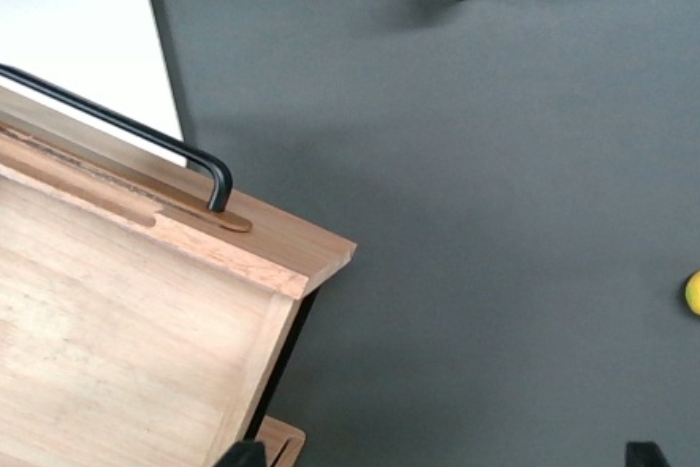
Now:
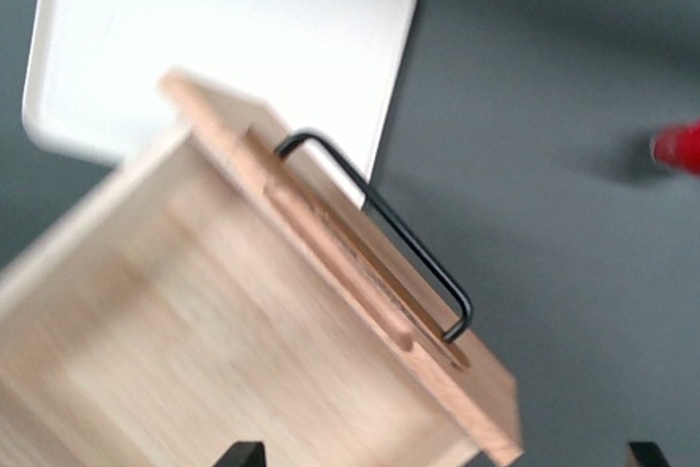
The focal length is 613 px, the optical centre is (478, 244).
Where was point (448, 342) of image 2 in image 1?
[218, 212]
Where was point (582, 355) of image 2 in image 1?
[462, 212]
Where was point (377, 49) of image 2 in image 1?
[126, 3]
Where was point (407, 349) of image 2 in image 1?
[152, 224]
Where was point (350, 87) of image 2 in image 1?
[120, 52]
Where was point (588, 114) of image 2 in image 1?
out of view
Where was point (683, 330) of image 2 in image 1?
[546, 144]
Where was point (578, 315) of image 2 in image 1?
[440, 175]
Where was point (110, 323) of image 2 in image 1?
out of view
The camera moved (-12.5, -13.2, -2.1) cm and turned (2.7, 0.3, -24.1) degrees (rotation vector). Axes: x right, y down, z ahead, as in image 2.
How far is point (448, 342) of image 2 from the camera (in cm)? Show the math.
Same point in image 1: (218, 212)
Lens distortion: small
Corrected for the turn = (218, 212) rotated by (-2.7, -0.3, 24.1) degrees = (245, 136)
Parallax in y = 136 − 342 = -206 px
Pixels from centre = 136 − 244 = -108 px
Depth = (focal length × move down − pixels from centre × move ahead) ÷ parallax = (613 × (-13.2) − (-108) × (-2.1)) ÷ (-206) = (-8091.6 − 226.8) ÷ (-206) = -8318.4 ÷ (-206) = 40.4 cm
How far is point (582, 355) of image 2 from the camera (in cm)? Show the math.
Same point in image 1: (462, 212)
Lens distortion: small
Corrected for the turn = (462, 212) rotated by (-2.7, -0.3, 24.1) degrees = (467, 236)
Parallax in y = 236 − 355 = -119 px
Pixels from centre = 236 − 244 = -8 px
Depth = (focal length × move down − pixels from centre × move ahead) ÷ parallax = (613 × (-13.2) − (-8) × (-2.1)) ÷ (-119) = (-8091.6 − 16.8) ÷ (-119) = -8108.4 ÷ (-119) = 68.1 cm
